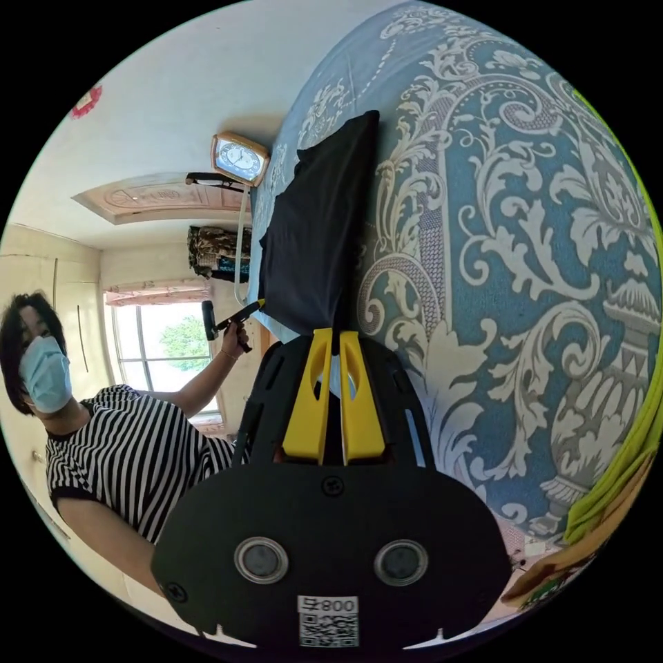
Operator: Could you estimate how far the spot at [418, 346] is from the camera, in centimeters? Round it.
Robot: About 16 centimeters.
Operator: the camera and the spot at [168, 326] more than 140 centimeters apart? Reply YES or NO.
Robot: YES.
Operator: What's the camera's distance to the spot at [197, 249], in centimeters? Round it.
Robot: About 239 centimeters.
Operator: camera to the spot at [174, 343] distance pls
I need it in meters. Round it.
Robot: About 3.52 meters.
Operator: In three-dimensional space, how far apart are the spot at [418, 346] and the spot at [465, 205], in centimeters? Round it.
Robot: About 12 centimeters.
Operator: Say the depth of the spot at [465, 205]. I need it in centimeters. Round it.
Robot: About 11 centimeters.
